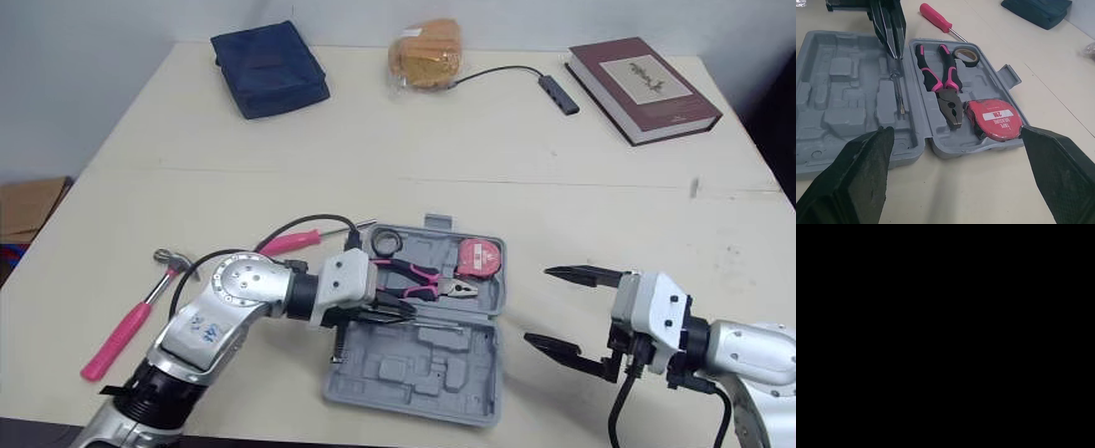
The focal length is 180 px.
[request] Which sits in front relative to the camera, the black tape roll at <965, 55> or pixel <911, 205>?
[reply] Pixel <911, 205>
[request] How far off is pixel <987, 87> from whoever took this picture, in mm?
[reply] 258 millimeters
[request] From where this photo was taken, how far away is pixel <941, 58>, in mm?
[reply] 280 millimeters
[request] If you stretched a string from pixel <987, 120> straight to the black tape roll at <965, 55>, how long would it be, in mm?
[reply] 142 millimeters
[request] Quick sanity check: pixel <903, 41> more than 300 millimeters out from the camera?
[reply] No
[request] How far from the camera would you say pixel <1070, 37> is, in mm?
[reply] 531 millimeters
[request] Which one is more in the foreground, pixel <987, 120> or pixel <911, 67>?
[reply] Pixel <987, 120>
